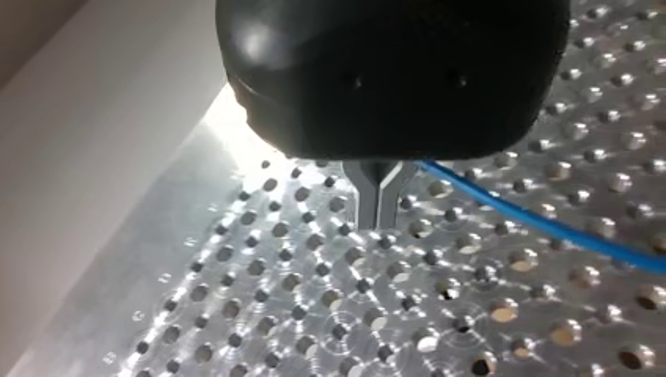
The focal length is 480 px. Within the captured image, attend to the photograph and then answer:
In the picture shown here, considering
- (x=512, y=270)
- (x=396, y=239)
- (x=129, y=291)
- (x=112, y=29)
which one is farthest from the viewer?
(x=112, y=29)

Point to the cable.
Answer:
[550,226]

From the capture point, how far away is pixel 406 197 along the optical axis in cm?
20.3

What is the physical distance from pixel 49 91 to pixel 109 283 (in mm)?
1952

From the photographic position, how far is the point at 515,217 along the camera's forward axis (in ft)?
0.593

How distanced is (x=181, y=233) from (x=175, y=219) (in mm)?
11

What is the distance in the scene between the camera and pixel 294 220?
8.51 inches

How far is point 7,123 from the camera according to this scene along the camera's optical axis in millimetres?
1815

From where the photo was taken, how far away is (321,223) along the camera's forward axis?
0.690ft

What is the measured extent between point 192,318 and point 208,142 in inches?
4.06

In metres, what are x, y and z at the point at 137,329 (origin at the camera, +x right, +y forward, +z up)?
(-0.089, 0.213, -0.056)

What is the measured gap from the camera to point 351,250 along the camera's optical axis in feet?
0.649

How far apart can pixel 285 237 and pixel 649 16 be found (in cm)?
18.8

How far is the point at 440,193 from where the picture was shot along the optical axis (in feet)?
0.651

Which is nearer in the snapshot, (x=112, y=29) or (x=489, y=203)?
(x=489, y=203)

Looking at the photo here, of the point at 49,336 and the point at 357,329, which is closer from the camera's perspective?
the point at 357,329

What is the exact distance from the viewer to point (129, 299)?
223mm

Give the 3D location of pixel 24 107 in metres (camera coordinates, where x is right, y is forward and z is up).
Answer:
(-1.209, 1.840, 0.369)
